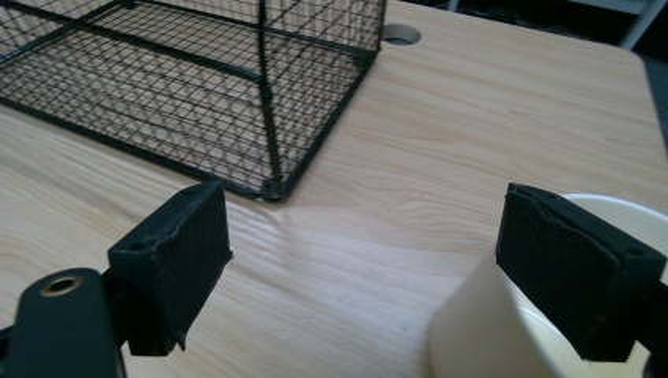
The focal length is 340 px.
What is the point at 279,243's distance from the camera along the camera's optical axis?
0.212 metres

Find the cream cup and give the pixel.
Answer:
(489, 326)

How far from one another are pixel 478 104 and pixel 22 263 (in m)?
0.350

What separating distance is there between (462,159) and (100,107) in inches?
11.73

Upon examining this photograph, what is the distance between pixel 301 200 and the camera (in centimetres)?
23.3

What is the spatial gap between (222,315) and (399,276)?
10.1 centimetres

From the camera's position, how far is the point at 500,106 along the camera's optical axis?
306 mm

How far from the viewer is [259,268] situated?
201 mm

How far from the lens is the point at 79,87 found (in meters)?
0.300

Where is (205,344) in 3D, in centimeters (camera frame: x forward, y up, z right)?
(17.4, -8.0, -6.5)

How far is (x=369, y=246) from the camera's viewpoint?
213 mm

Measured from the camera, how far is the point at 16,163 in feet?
0.809

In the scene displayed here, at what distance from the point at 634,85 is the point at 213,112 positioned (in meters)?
0.398

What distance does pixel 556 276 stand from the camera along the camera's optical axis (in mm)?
75

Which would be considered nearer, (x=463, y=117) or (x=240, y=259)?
(x=240, y=259)

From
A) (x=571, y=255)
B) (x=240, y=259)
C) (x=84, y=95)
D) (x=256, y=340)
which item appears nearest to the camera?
(x=571, y=255)

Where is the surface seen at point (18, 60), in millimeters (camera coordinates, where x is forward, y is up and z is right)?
(325, 122, -300)

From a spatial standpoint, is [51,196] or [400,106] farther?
[400,106]
